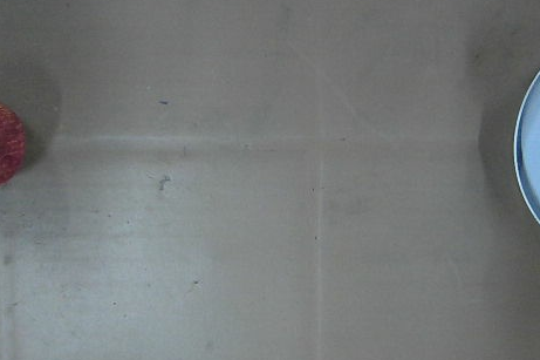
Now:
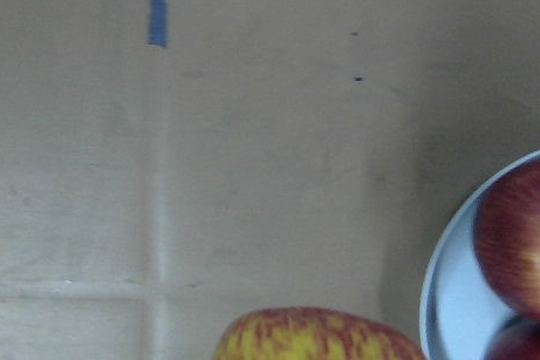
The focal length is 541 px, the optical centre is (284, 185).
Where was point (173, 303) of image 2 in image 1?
[329, 152]
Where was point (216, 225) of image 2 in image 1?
[359, 94]
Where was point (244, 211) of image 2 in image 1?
[379, 83]
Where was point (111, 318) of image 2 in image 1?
[284, 164]
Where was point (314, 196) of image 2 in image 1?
[430, 70]
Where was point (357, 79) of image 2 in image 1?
out of view
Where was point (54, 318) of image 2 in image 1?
[243, 165]
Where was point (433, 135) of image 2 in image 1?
[515, 23]
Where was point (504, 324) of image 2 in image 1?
out of view
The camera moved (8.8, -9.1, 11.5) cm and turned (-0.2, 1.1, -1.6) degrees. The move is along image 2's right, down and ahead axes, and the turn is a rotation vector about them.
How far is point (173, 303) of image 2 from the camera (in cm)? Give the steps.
Same point in image 1: (329, 152)
Lens distortion: small
Corrected for the turn = (329, 152) rotated by (0.2, -1.1, 1.6) degrees = (319, 151)
Shift in y = 151 - 303 = -152 px
Pixels from centre = 151 - 185 = -34 px
Depth = (focal length * move down - pixels from centre * move ahead) / shift = (541 * (-9.1) - (-34) * 11.5) / (-152) = (-4923.1 - (-391)) / (-152) = -4532.1 / (-152) = 29.8 cm
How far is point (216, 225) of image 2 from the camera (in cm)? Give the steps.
Same point in image 1: (359, 94)
Lens distortion: small
Corrected for the turn = (359, 94) rotated by (0.2, -1.1, 1.6) degrees = (351, 94)
Shift in x = 351 - 216 = 135 px
Pixels from centre = 351 - 284 = 67 px
Depth = (focal length * move right - pixels from centre * move ahead) / shift = (541 * 8.8 - 67 * 11.5) / 135 = (4760.8 - 770.5) / 135 = 3990.3 / 135 = 29.6 cm
